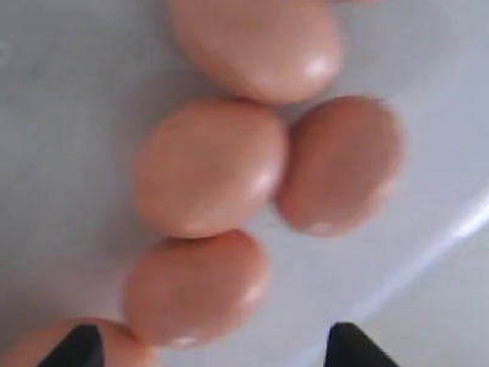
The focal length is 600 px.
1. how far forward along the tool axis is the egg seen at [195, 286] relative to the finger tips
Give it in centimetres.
7.9 cm.
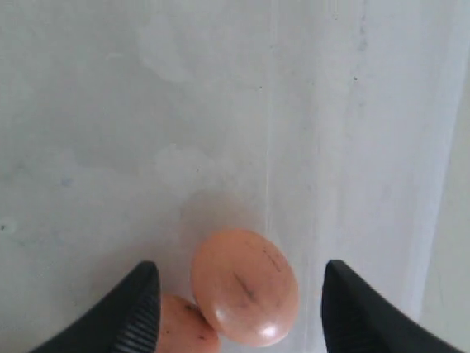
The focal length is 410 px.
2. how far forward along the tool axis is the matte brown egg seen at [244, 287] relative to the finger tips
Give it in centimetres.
3.8 cm.
